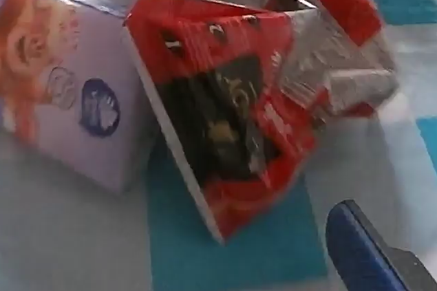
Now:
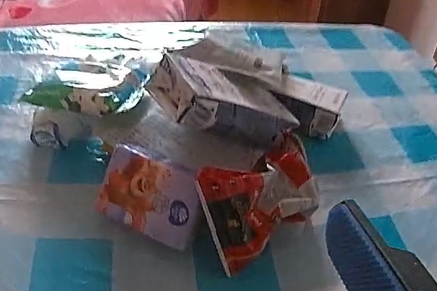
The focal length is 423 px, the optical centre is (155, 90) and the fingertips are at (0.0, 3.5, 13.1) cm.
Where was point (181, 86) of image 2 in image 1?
out of view
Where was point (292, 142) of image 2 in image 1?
out of view
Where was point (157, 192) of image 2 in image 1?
[54, 63]
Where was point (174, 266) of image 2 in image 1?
[108, 219]
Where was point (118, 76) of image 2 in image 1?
out of view
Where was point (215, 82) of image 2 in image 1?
out of view
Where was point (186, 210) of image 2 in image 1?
[114, 101]
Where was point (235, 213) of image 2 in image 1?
[227, 108]
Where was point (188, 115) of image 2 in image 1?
out of view
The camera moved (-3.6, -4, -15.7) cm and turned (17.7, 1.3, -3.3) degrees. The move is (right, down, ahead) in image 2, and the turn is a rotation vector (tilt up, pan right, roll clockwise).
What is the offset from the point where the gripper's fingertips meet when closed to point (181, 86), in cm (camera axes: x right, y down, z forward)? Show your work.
Same point in image 1: out of view, so can't triangulate
Depth: about 29.8 cm
Right of the camera = (x - centre x) * depth / focal length = (181 - 155) * 29.8 / 423 = 1.8 cm
Down from the camera = (y - centre y) * depth / focal length = (86 - 90) * 29.8 / 423 = -0.3 cm
Offset = (right, down, depth) - fingertips = (1.8, -0.3, 29.8) - (0.0, 3.5, 13.1) = (1.8, -3.8, 16.7) cm
Between the fingers? no
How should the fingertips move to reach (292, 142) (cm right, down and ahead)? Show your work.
Same point in image 1: out of view, so can't triangulate
Depth: about 31.2 cm
Right of the camera: about 10.5 cm
Down from the camera: about 4.0 cm
Offset = (right, down, depth) - fingertips = (10.5, 4.0, 31.2) - (0.0, 3.5, 13.1) = (10.5, 0.5, 18.1) cm
Between the fingers? no
